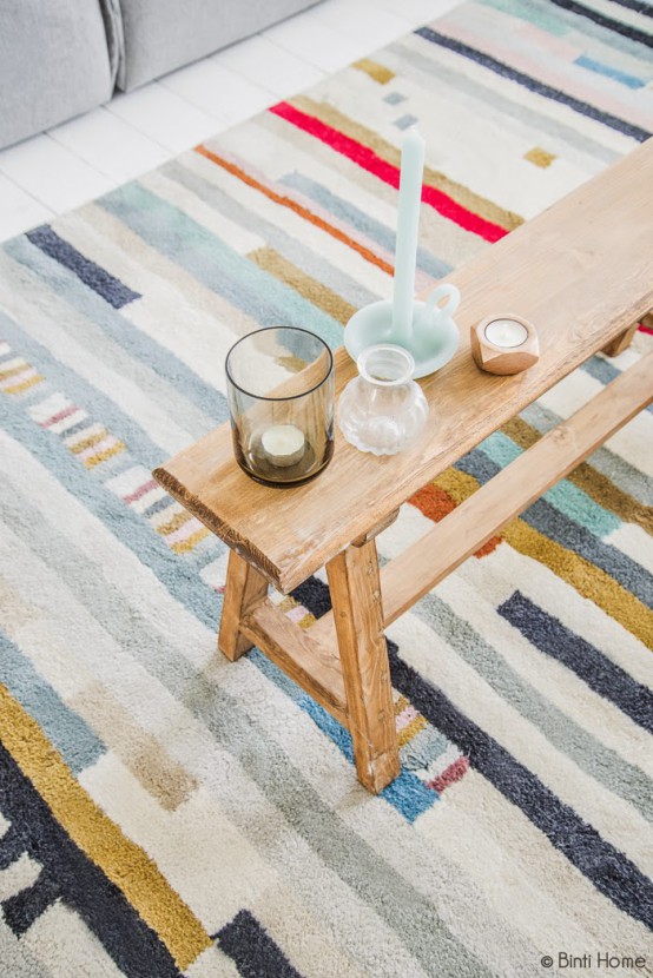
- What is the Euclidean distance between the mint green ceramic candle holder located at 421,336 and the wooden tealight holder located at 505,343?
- Roughly 0.08 m.
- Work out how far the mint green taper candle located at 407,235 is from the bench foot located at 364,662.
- Roughly 0.39 m.
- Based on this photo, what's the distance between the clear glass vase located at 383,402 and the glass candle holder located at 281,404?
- Roughly 0.09 m.
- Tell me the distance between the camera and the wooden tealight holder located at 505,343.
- Roughly 1.32 m.
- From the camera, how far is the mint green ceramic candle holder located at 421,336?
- Roughly 1.33 m.
